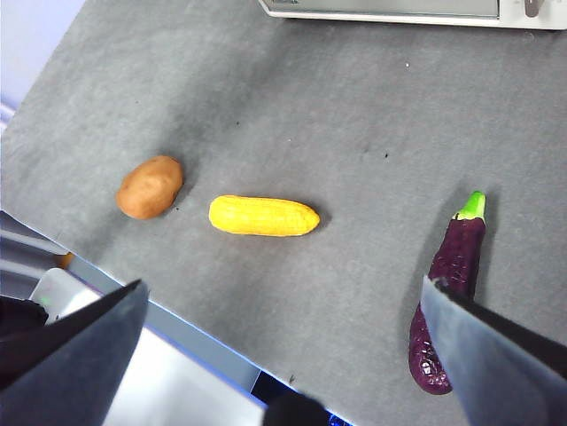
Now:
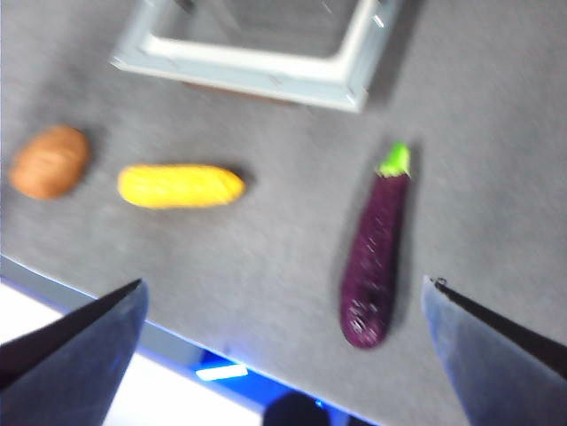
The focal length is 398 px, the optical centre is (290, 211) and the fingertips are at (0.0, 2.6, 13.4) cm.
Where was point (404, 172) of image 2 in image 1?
[480, 219]
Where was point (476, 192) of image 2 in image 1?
[554, 246]
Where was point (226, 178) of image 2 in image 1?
[304, 212]
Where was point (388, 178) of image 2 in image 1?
[464, 223]
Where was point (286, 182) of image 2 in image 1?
[360, 220]
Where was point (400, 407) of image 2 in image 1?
out of view
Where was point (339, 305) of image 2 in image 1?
[408, 346]
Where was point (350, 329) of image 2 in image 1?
[419, 372]
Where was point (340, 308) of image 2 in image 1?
[409, 349]
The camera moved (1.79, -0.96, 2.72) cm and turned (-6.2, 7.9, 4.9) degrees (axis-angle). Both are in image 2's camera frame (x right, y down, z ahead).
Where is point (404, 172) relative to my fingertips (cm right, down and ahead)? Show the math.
Same point in image 1: (480, 219)
Lens distortion: small
Corrected for the turn = (480, 219) rotated by (6.2, -7.9, -4.9) degrees = (415, 163)
Parallax in x = 415 − 404 = 11 px
Pixels from centre = 415 − 290 = 125 px
Depth = (focal length × move right − pixels from centre × move ahead) ÷ parallax = (398 × 1.79 − 125 × 2.72) ÷ 11 = (712.42 − 340) ÷ 11 = 372.42 ÷ 11 = 33.9 cm
Right of the camera = (x − centre x) × depth ÷ focal length = (404 − 290) × 33.9 ÷ 398 = 9.7 cm
Down from the camera = (y − centre y) × depth ÷ focal length = (172 − 211) × 33.9 ÷ 398 = -3.3 cm
From the fingertips = (right, down, depth) − fingertips = (9.7, -3.3, 33.9) − (0.0, 2.6, 13.4) = (9.7, -5.9, 20.5) cm
Between the fingers? no
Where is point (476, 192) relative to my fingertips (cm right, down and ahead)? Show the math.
Same point in image 1: (554, 246)
Lens distortion: small, but the point shifts too little to triangulate reliably
Depth ≈ 33.5 cm
Right of the camera ≈ 15.5 cm
Down from the camera ≈ -1.6 cm
From the fingertips = (right, down, depth) − fingertips = (15.5, -1.6, 33.5) − (0.0, 2.6, 13.4) = (15.5, -4.2, 20.1) cm
Between the fingers? no
